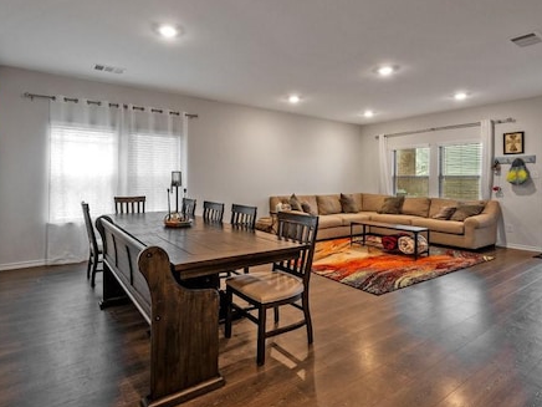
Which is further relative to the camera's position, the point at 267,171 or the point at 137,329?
the point at 267,171

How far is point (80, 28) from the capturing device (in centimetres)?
289

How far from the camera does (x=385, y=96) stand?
5.58 m

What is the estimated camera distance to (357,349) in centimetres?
249

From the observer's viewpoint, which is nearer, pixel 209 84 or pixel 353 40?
pixel 353 40

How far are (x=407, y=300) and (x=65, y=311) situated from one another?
3237 millimetres

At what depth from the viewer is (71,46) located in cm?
330

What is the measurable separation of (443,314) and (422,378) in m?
1.17

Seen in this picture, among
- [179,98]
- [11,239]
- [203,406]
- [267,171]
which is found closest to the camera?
[203,406]

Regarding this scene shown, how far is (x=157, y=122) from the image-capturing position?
500 centimetres

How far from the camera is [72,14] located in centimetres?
265

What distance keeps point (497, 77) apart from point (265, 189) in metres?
4.07

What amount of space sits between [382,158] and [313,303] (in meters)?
5.50

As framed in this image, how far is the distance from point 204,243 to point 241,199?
4030 mm

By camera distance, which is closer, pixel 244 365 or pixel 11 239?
pixel 244 365

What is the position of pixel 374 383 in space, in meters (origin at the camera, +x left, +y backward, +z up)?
(-0.60, -2.10, -1.06)

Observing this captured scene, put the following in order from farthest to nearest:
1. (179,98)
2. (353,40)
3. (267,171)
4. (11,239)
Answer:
(267,171)
(179,98)
(11,239)
(353,40)

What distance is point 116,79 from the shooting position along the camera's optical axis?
440 cm

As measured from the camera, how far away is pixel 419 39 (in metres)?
3.32

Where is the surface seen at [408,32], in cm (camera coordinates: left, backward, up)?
(-131, -318, 165)

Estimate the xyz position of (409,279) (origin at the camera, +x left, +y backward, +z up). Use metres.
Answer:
(-1.62, -4.12, -0.88)

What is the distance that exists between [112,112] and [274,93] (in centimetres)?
254

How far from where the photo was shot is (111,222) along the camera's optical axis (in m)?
2.94
